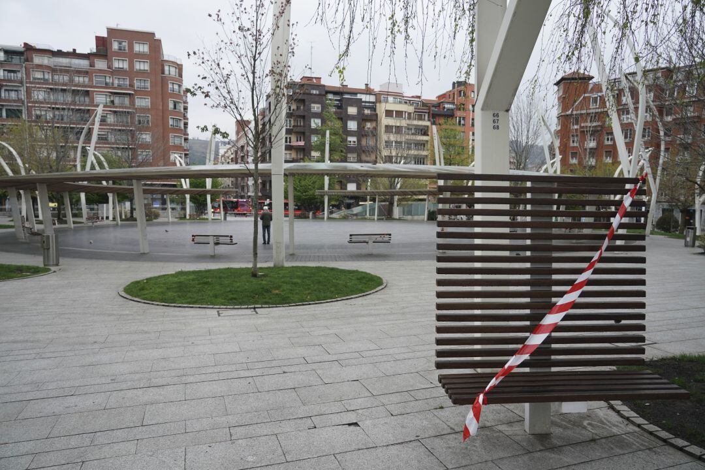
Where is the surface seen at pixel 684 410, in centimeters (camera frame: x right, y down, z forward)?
(287, 152, 412)

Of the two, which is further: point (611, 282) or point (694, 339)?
point (694, 339)

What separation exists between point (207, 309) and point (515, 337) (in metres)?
6.18

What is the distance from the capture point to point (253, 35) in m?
10.9

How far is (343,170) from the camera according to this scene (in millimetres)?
16516

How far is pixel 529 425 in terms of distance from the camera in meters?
3.68

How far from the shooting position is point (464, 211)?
3.54m

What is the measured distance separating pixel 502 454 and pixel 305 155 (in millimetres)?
71039

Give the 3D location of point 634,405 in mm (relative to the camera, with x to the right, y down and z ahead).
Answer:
(2526, 1531, 4285)

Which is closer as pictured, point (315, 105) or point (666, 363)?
point (666, 363)

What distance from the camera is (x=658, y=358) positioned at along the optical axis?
216 inches

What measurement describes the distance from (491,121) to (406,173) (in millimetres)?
12097

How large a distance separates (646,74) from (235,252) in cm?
1489

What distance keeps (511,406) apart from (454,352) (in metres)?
1.26

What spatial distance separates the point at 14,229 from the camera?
30.6 metres

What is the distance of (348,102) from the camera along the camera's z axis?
75.6 metres

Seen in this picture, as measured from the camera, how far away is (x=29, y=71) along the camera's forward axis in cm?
6512

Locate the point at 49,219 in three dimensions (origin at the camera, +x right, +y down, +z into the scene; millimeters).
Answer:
(-12624, -640, 19938)

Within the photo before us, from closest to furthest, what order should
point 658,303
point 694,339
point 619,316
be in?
point 619,316
point 694,339
point 658,303

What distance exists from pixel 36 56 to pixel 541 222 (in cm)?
8424

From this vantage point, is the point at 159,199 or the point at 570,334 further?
the point at 159,199

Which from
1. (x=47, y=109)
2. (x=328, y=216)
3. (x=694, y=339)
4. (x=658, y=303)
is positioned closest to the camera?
(x=694, y=339)

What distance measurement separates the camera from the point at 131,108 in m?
54.1
